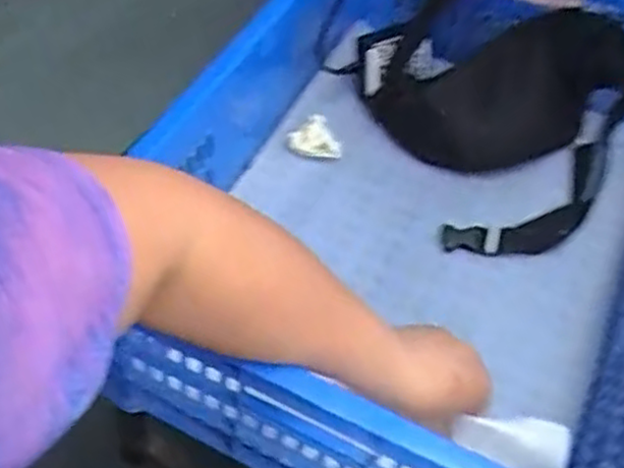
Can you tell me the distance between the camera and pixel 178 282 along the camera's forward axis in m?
0.35

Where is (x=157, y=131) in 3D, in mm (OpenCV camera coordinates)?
(-123, -79, 569)

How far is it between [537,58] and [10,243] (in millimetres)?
695

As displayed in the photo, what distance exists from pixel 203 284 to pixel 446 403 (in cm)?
24.4

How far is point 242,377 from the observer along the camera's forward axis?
0.48 meters

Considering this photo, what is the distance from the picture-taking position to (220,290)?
0.37 m

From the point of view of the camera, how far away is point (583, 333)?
2.304ft

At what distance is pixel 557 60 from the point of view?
83.5 centimetres

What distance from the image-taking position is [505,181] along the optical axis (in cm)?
83.3

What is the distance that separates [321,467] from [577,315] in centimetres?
31.1

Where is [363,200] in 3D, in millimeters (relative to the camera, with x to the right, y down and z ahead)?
(51, -32, 784)

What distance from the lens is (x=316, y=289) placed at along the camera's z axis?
0.41 meters

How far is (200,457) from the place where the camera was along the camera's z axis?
3.418ft

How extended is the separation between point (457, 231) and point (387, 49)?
0.735 feet

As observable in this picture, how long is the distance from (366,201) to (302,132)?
0.342 feet

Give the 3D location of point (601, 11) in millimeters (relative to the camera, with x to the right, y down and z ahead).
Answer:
(298, -230, 844)

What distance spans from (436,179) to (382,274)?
17.0 centimetres

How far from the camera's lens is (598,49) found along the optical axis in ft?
2.87
